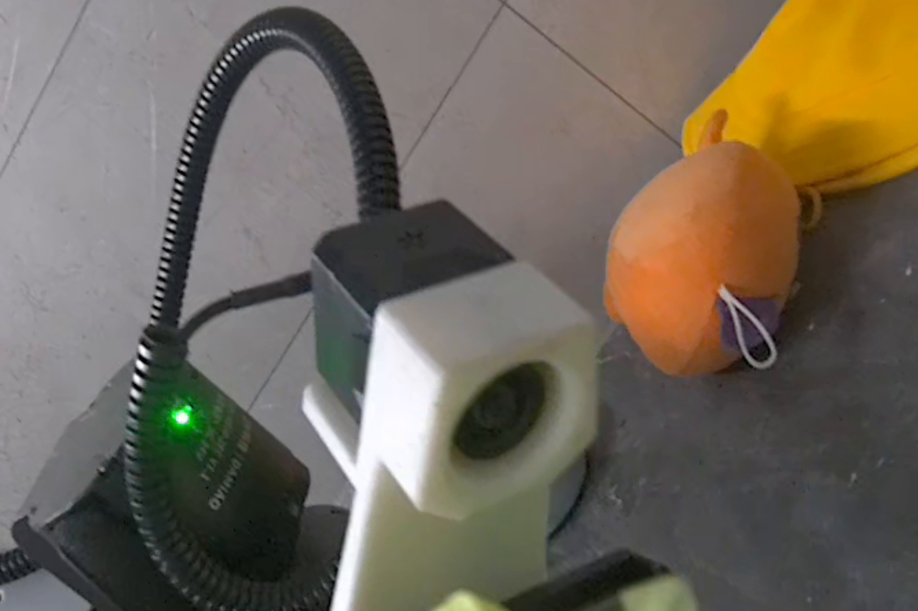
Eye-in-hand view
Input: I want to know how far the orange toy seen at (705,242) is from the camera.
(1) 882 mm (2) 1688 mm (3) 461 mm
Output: (3)
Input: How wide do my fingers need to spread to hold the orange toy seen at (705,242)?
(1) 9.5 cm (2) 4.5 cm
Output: (1)
